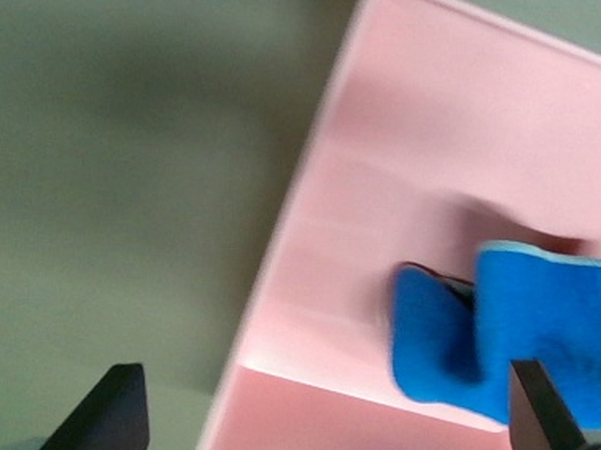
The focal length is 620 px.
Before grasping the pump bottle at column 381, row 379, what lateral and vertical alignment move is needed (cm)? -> Not in the image
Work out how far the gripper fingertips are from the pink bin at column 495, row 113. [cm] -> 24.6
